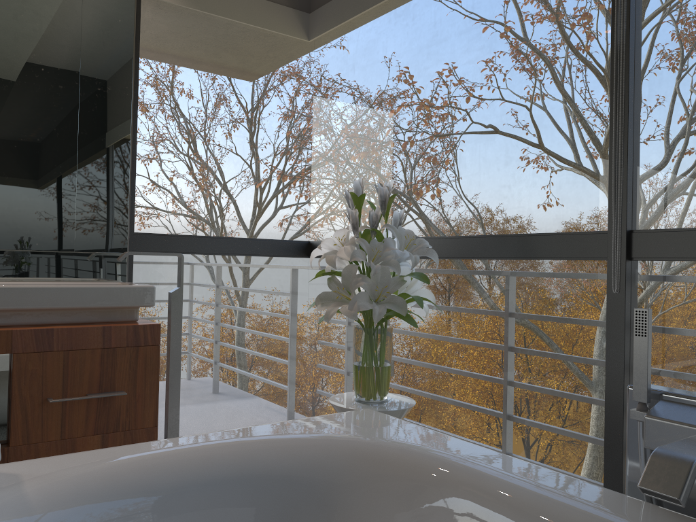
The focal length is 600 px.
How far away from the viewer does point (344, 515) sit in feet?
4.77

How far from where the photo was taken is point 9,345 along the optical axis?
205cm

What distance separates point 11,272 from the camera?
8.09 ft

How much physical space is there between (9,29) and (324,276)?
3663mm

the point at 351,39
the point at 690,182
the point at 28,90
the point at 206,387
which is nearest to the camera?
the point at 28,90

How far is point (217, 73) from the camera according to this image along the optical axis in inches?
354

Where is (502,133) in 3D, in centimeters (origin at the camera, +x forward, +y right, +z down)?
(1160, 298, -234)

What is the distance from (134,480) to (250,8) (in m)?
2.51

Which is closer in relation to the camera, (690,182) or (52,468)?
(52,468)

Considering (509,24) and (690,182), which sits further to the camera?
(690,182)

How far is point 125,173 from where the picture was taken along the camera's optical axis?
273 cm

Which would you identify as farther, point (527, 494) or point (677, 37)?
point (677, 37)

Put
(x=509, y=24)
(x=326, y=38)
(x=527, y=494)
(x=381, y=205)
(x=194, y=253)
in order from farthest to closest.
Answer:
1. (x=326, y=38)
2. (x=509, y=24)
3. (x=194, y=253)
4. (x=381, y=205)
5. (x=527, y=494)

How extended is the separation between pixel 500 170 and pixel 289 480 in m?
3.26

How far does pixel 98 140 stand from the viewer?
2664 millimetres

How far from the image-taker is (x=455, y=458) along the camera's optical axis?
1.43 m

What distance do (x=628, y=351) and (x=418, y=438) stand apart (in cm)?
74

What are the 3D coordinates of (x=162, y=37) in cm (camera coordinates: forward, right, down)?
(844, -259, -305)

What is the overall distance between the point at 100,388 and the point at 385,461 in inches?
49.3

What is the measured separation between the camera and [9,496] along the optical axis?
1.15 m

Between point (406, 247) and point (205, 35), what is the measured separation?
25.1 ft

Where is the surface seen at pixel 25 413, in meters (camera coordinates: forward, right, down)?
(2.08, -1.11, 0.55)

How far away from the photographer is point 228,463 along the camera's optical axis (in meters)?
1.45
